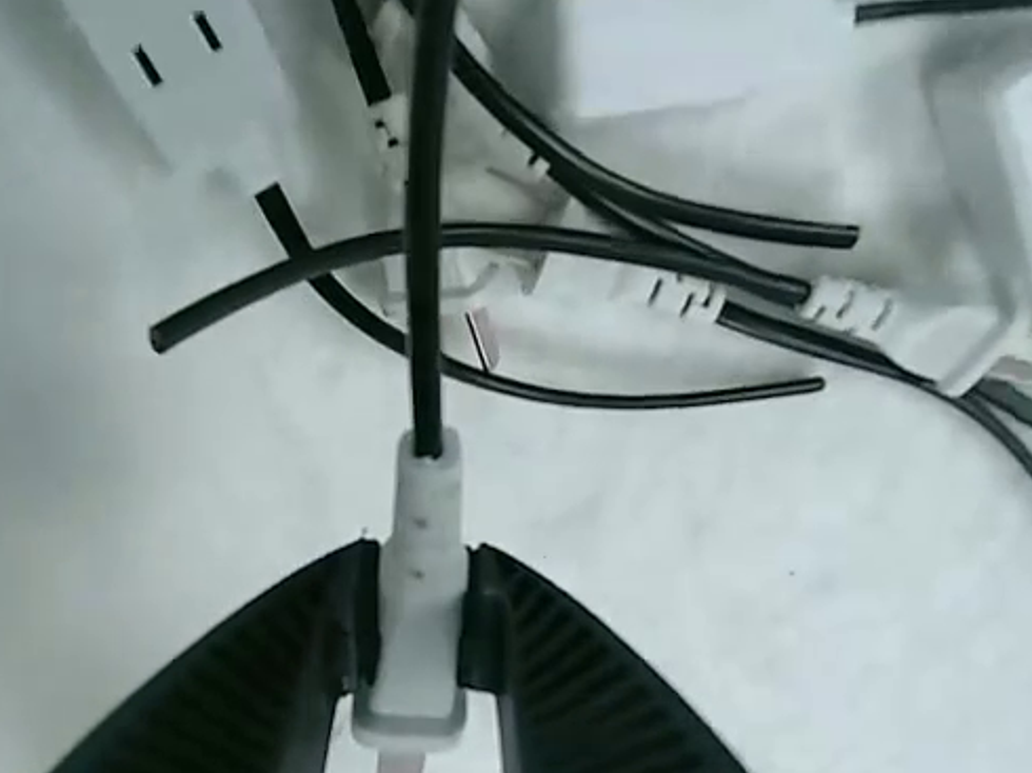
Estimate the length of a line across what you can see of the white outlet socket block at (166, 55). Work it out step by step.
True size ≈ 2.7 cm
Opposite edges: (114, 90), (249, 3)
Size in the image = sqrt((249 - 114)^2 + (90 - 3)^2) = 161 px
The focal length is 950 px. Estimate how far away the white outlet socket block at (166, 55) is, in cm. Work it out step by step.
Depth = focal length * true size / size in the image = 950 * 2.7 / 161 = 15.9 cm
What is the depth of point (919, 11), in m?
0.17
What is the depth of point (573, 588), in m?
0.21
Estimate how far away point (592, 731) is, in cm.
9.7
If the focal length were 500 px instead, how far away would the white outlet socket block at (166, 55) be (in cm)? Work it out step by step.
Depth = focal length * true size / size in the image = 500 * 2.7 / 161 = 8.4 cm
